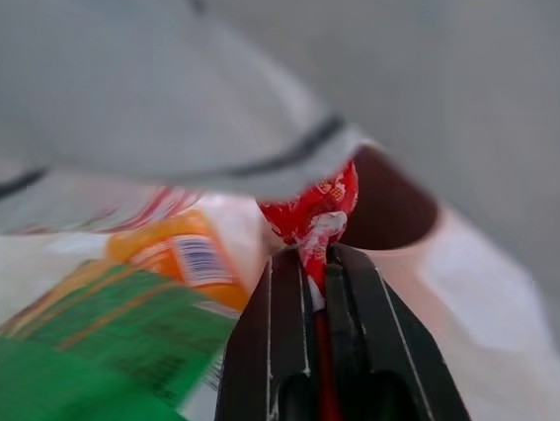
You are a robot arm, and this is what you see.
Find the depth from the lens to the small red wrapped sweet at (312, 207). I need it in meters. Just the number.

0.090

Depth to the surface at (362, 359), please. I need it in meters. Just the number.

0.063

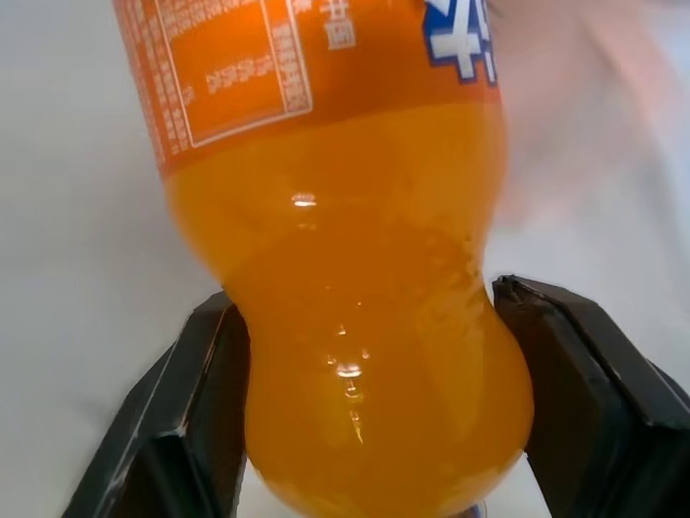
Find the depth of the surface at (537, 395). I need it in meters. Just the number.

0.074

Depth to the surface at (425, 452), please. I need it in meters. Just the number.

0.067

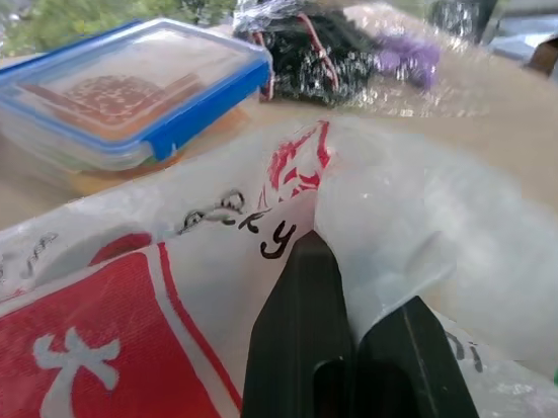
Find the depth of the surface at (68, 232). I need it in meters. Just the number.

0.148

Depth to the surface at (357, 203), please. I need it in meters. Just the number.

0.082

